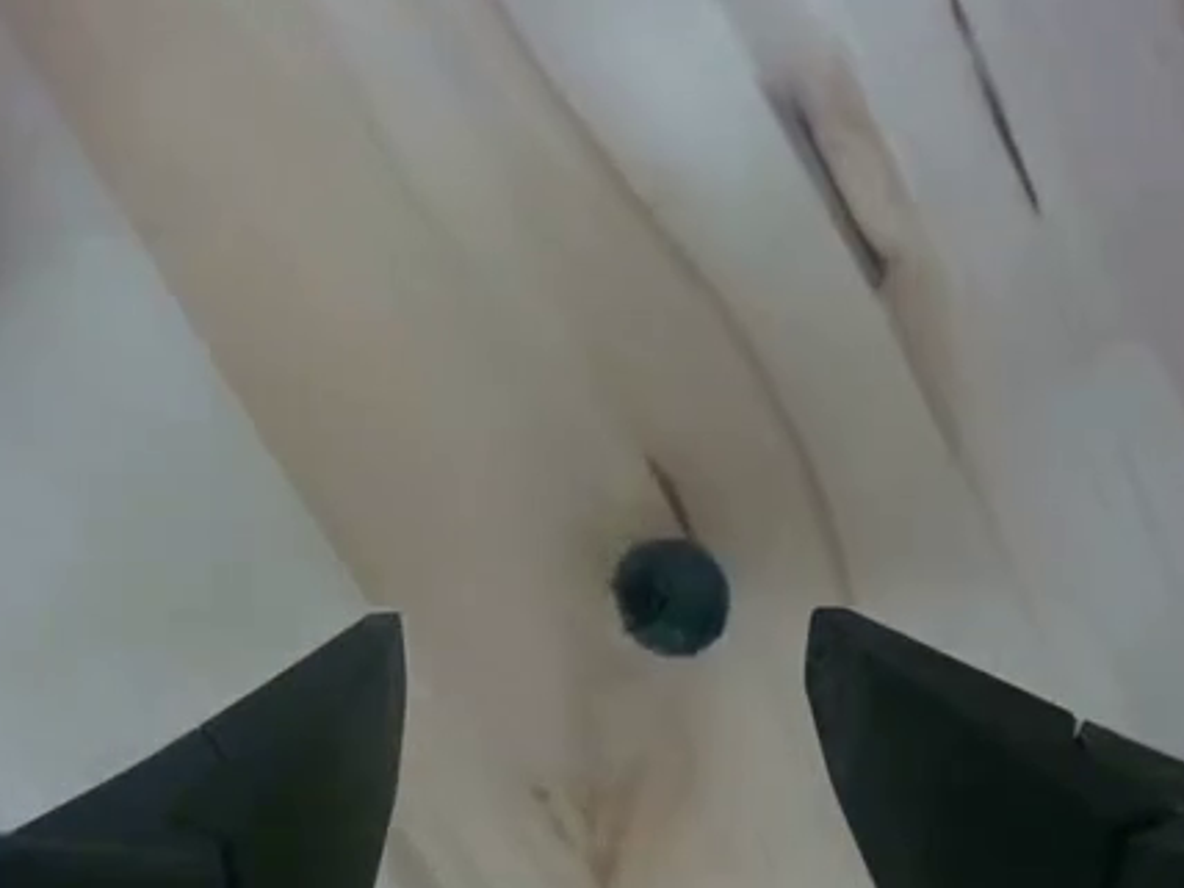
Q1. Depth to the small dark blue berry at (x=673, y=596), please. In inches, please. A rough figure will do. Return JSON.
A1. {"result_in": 5}

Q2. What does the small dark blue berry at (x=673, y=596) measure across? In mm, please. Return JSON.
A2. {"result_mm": 15}

